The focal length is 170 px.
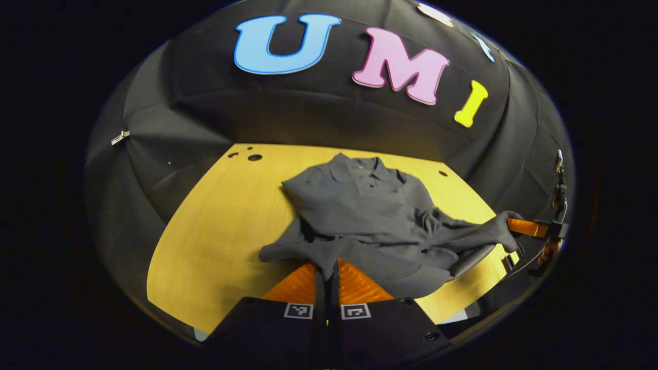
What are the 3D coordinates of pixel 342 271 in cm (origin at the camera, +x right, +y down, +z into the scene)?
(1.1, 7.6, 11.6)

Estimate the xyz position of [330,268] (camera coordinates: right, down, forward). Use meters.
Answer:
(0.002, 0.074, 0.119)

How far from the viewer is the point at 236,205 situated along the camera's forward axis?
33.4 centimetres

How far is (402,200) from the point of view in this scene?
0.400m

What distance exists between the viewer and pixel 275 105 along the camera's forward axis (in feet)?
1.581

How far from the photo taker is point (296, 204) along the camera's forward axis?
1.070 feet

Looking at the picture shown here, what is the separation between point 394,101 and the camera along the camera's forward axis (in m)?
0.490

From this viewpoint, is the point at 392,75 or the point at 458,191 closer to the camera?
the point at 392,75

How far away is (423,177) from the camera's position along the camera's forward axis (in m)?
0.592

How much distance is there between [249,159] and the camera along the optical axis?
52.6 centimetres

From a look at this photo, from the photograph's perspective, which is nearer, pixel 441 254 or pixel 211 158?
pixel 441 254

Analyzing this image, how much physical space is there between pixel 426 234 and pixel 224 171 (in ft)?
1.942

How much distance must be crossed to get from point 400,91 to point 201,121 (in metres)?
0.770

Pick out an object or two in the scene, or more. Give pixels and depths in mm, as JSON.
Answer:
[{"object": "grey shirt", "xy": [370, 216], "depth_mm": 288}, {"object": "yellow wooden table", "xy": [226, 226], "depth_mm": 280}]

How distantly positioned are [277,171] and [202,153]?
0.409m

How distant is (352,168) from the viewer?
54.7 cm

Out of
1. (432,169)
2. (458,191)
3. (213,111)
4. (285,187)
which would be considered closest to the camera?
(285,187)

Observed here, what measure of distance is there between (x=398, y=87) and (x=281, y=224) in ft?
1.984
